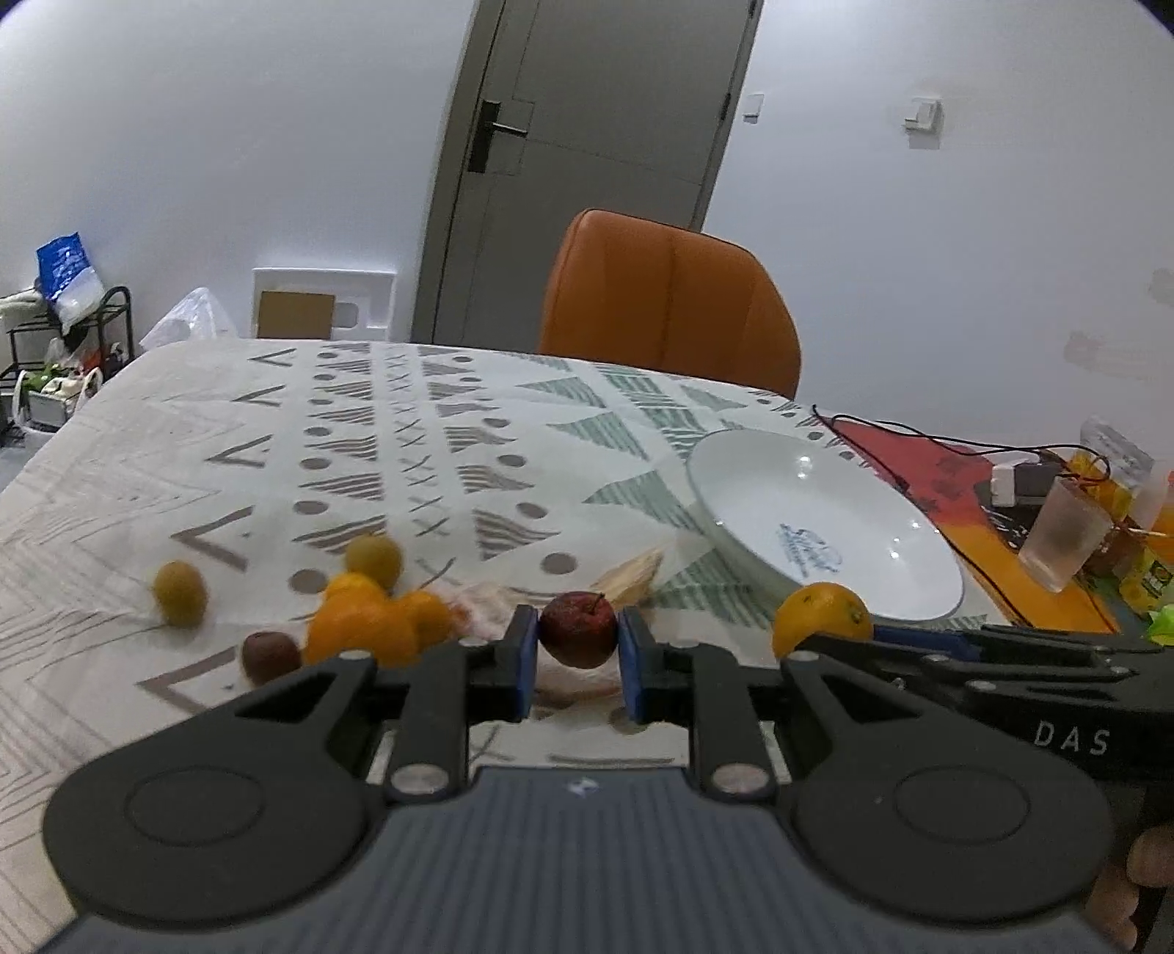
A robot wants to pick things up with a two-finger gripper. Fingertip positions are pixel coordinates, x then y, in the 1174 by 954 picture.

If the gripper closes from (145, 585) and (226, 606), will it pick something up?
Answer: Yes

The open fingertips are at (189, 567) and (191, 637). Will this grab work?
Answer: Yes

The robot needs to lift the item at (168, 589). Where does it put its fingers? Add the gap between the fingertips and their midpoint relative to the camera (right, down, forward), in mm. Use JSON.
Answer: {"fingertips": [[142, 594], [225, 603]], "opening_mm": 45, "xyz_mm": [-174, 47, 188]}

